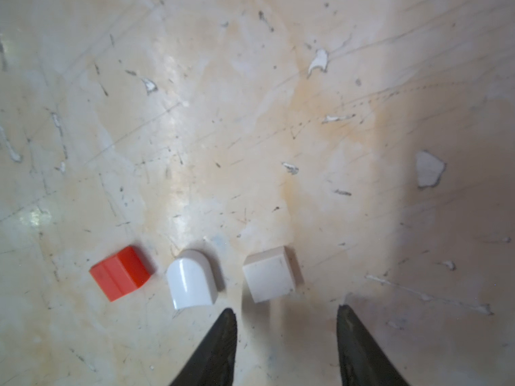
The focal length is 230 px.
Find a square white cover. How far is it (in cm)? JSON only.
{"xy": [270, 274], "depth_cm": 9.1}
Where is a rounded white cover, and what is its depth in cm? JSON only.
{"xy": [193, 279], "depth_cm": 9.3}
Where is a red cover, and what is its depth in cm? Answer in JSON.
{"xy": [120, 272], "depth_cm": 9.3}
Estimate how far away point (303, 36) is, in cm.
7.9
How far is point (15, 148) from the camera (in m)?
0.091
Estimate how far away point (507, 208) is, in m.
0.090
